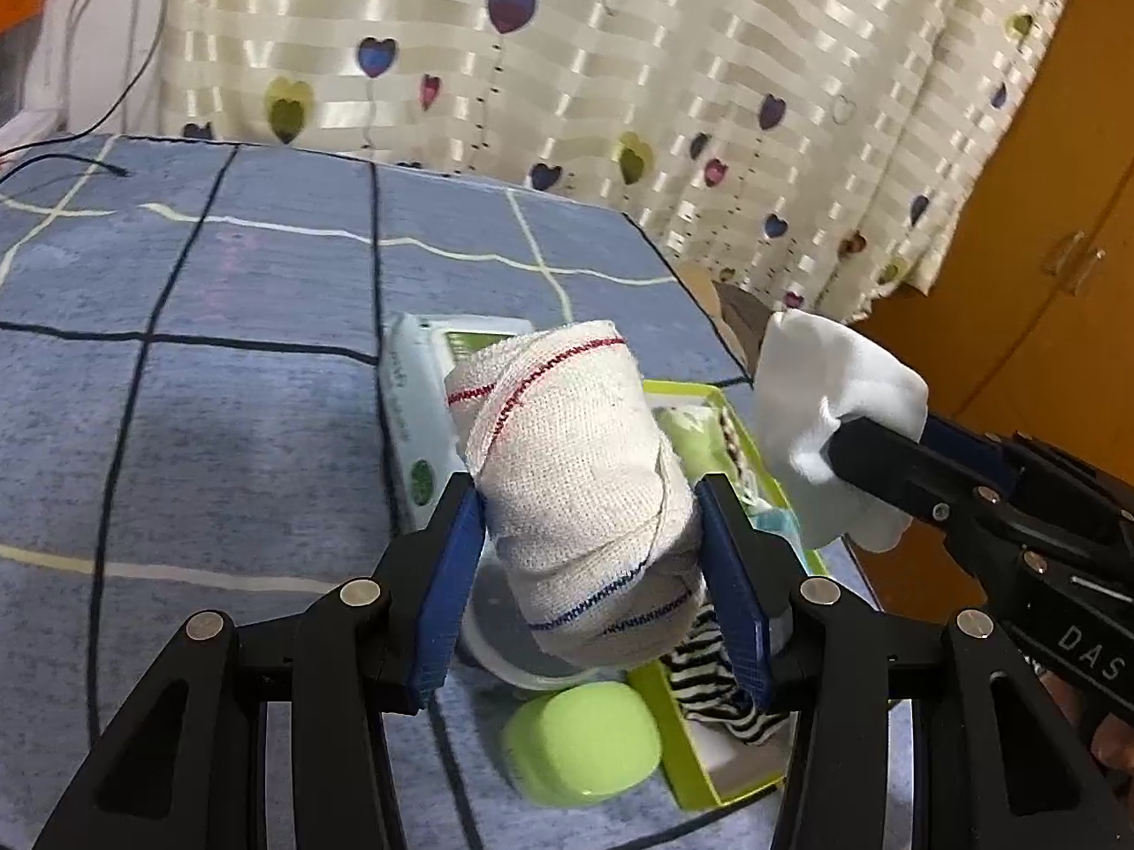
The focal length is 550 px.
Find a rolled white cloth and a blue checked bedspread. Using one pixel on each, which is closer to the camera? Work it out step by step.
Rolled white cloth: at (579, 473), depth: about 10.3 cm
Blue checked bedspread: at (146, 446), depth: about 22.3 cm
Depths: 10.3 < 22.3
Closer to the camera: rolled white cloth
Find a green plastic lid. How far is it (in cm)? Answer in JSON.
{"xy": [583, 742], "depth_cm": 16.6}
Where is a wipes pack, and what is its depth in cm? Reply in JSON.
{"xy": [420, 411], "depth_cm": 27.9}
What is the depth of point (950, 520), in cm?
11.2
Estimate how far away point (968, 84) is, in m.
0.708
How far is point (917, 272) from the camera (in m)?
0.940
